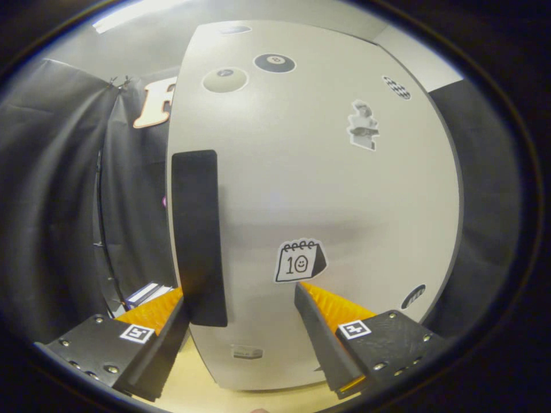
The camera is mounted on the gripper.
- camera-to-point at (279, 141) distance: 6 inches
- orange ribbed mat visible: 0
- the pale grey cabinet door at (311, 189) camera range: 6 inches
